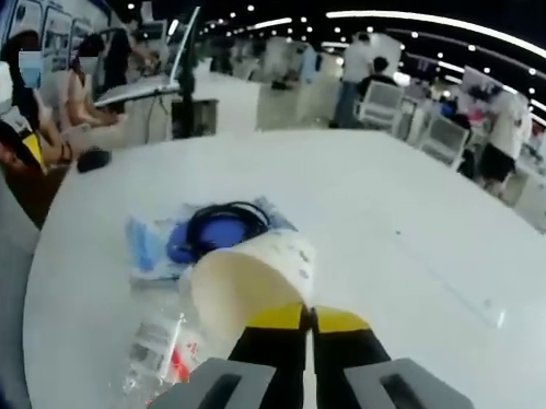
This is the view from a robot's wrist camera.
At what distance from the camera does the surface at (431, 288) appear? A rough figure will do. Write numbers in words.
twenty-five centimetres
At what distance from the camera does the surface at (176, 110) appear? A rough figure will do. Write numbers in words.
one hundred seventy centimetres
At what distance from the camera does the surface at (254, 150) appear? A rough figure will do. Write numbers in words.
fifty-seven centimetres
